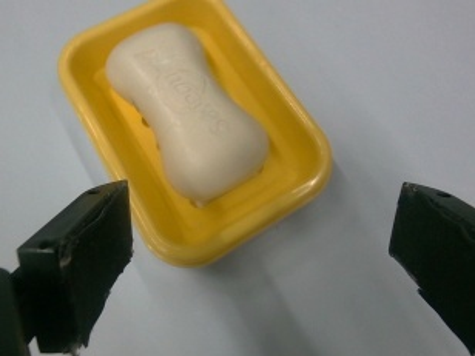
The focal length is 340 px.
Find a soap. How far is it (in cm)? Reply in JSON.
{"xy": [187, 108], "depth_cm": 15.1}
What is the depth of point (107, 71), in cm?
16.9
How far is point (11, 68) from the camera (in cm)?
20.5
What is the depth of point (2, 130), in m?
0.193
